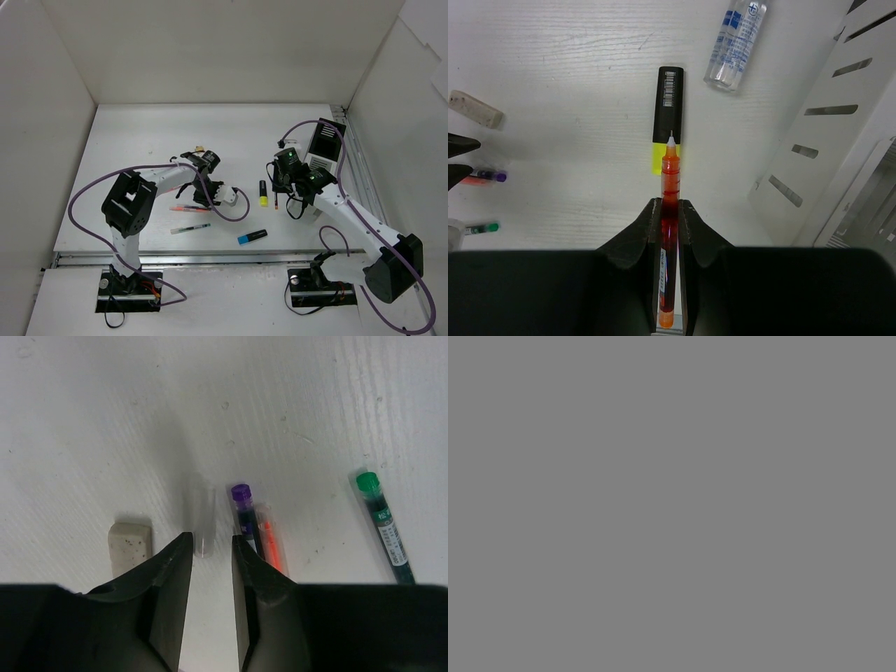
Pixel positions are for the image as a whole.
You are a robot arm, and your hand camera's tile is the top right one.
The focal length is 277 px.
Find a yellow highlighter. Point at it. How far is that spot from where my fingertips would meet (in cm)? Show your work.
Where the fingertips would meet: pixel (669, 205), depth ~ 14.9 cm
Yellow highlighter: pixel (666, 116), depth ~ 26.2 cm
Ahead = object depth - fingertip depth = 26.2 - 14.9 = 11.3 cm
Right of the fingertips ~ -0.3 cm
Down from the fingertips ~ -6.9 cm
Total distance = sqrt(ahead**2 + right**2 + down**2) = sqrt(11.3**2 + (-0.3)**2 + (-6.9)**2) = 13.2 cm
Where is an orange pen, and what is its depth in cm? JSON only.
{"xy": [670, 183], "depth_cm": 13.9}
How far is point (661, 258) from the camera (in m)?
0.15
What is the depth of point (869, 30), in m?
0.18
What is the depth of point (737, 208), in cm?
28.3
